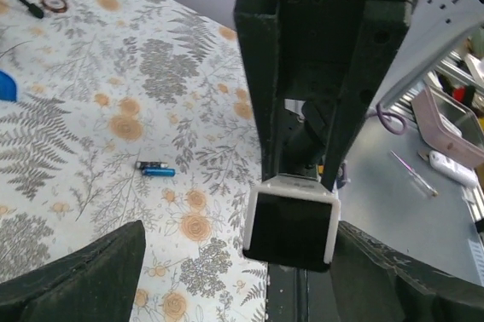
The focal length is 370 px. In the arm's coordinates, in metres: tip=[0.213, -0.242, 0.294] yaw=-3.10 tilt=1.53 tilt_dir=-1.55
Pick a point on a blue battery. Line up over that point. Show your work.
Blue battery: at (149, 170)
Where the gripper would land: (235, 228)
Offset right in the picture: about -0.002 m
Offset up in the picture: about 0.231 m
Picture right, in the arm's axes = (cos(yaw), sin(yaw)) = (cos(-3.10), sin(-3.10)) = (-0.999, -0.042)
Picture up, in the arm's axes = (-sin(yaw), cos(yaw)) = (0.042, -0.999)
Move = offset right * picture right + offset up * picture up = -0.002 * (-0.999, -0.042) + 0.231 * (0.042, -0.999) = (0.012, -0.231) m
New position = tip + move = (0.213, -0.242) + (0.012, -0.231) = (0.225, -0.473) m
Distance to move = sqrt(0.012^2 + (-0.231)^2) = 0.231 m
Lined up already (within 0.02 m)? 0.231 >= 0.02, so no
